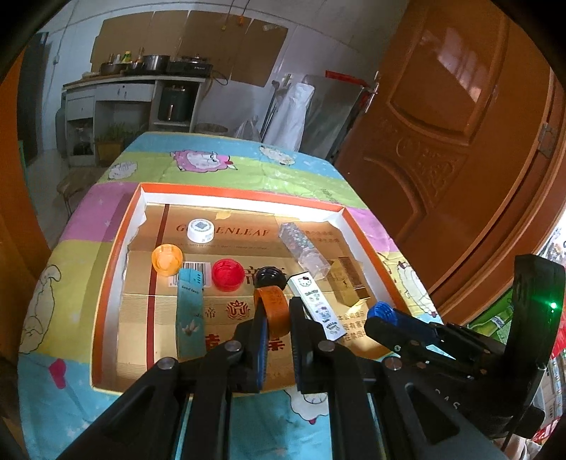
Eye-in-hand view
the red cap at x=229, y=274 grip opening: 3.1 cm.
